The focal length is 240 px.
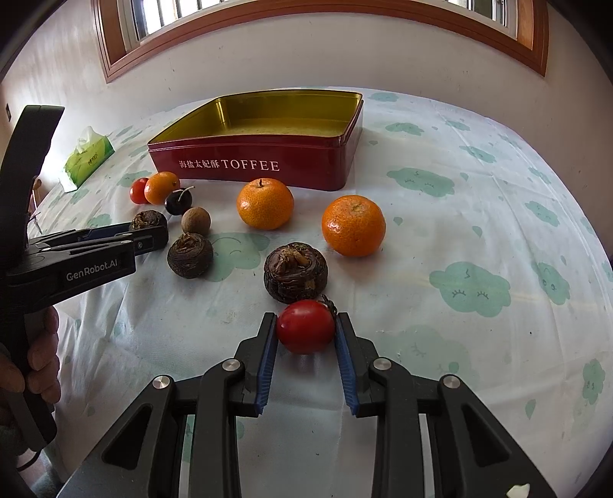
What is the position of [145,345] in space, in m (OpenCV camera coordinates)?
(-0.107, 0.057, 0.123)

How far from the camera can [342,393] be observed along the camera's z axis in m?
0.10

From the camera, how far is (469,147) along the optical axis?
0.26m

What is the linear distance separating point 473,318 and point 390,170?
6.40 inches

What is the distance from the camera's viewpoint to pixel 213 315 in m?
0.14

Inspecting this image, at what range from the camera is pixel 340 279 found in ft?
0.48

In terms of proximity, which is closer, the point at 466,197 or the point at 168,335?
the point at 168,335

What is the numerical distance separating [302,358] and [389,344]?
4.9 cm

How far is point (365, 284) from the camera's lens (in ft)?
0.47

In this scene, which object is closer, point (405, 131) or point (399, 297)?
point (399, 297)

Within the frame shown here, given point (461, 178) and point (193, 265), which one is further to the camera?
point (461, 178)

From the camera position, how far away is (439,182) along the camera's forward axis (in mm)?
205

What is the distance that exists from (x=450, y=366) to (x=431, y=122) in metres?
0.39

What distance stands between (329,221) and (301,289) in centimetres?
4.6

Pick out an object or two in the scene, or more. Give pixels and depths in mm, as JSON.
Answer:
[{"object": "small red tomato", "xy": [305, 326], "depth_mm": 105}]

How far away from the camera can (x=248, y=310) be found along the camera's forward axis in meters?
0.14

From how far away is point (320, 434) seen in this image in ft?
0.31

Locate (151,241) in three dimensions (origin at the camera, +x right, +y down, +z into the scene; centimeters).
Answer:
(-12.0, -1.4, 15.5)
